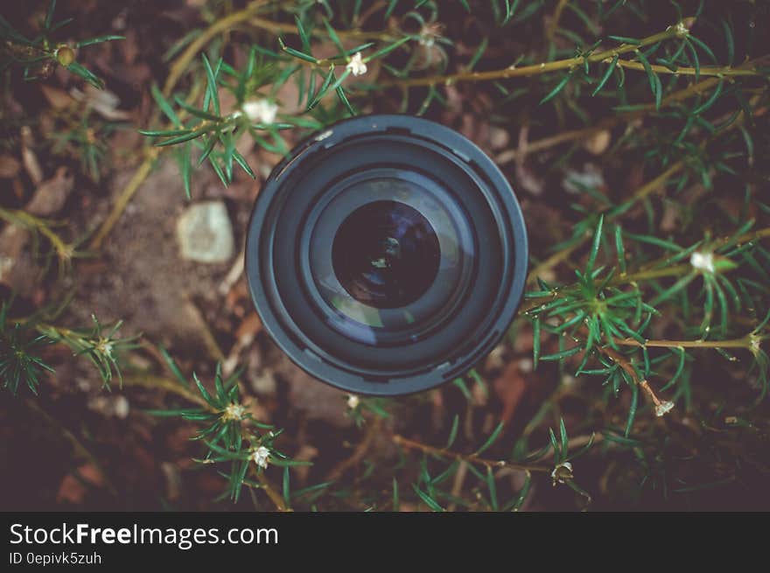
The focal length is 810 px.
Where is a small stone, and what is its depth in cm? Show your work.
Pixel: (206, 233)
Edges: (201, 203), (210, 262)
Size in pixels = √((210 − 201)² + (262 − 203)²) = 60 px
Real size ≈ 1.9 cm
Depth = focal length × real size ÷ size in pixels = 810 × 1.9 ÷ 60 = 25.6 cm
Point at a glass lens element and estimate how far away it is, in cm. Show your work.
Pixel: (386, 255)
Edges: (339, 229), (433, 280)
Size in pixels = √((433 − 339)² + (280 − 229)²) = 107 px
Real size ≈ 2.8 cm
Depth = focal length × real size ÷ size in pixels = 810 × 2.8 ÷ 107 = 21.2 cm
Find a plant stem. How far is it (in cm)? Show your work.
Pixel: (567, 66)
Edges: (388, 81), (753, 71)
Size in pixels = √((753 − 388)² + (81 − 71)²) = 365 px
Real size ≈ 9.2 cm
Depth = focal length × real size ÷ size in pixels = 810 × 9.2 ÷ 365 = 20.4 cm
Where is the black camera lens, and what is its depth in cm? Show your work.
Pixel: (385, 255)
Edges: (277, 341), (493, 165)
Size in pixels = √((493 − 277)² + (341 − 165)²) = 279 px
Real size ≈ 7.3 cm
Depth = focal length × real size ÷ size in pixels = 810 × 7.3 ÷ 279 = 21.2 cm
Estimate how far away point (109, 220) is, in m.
0.265
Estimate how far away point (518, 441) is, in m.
0.258
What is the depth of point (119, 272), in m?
0.265
